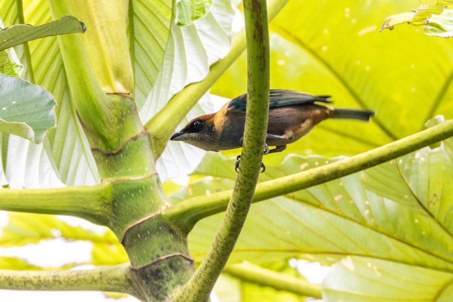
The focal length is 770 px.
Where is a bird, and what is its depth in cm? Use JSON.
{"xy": [280, 121], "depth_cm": 51.3}
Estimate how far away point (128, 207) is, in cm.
42.2
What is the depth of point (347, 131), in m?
0.667
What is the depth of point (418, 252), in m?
0.573
